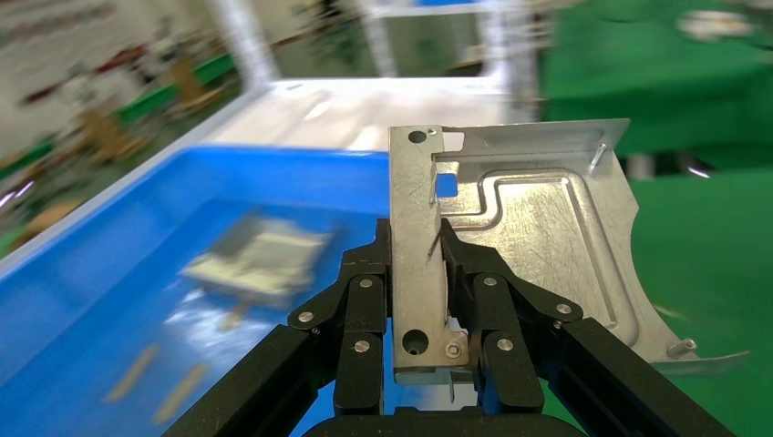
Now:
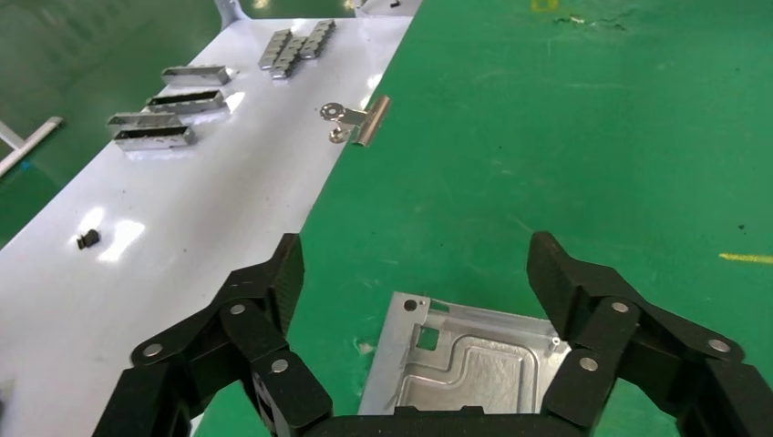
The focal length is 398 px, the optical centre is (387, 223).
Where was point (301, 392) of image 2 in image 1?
on the gripper
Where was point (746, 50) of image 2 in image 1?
out of view
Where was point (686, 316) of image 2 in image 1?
out of view
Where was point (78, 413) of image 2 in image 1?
out of view
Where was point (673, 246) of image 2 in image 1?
out of view
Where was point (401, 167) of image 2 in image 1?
out of view
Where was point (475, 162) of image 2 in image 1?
out of view
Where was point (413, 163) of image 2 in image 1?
out of view
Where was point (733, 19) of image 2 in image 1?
out of view
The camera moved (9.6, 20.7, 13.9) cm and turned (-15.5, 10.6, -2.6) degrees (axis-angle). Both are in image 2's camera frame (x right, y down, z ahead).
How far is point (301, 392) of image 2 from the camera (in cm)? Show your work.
In image 1: it moves with the camera, so can't triangulate
Depth ≈ 8.2 cm
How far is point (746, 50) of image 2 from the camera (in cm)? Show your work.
In image 1: out of view, so can't triangulate
Depth ≈ 38.9 cm
